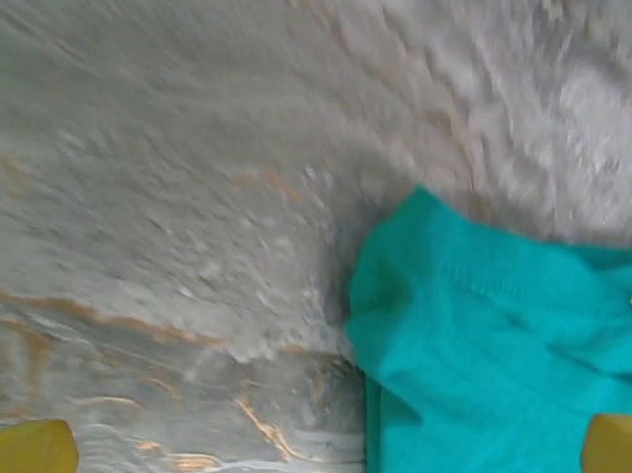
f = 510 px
What distance is the surface at column 305, row 306 from the camera at, in m? Number only.
0.154
Tell me which of the surface at column 182, row 128 and the surface at column 418, row 159 sits nearer to the lens.
surface at column 182, row 128
Depth to the surface at column 14, row 154, please. [m] Number only.
0.124
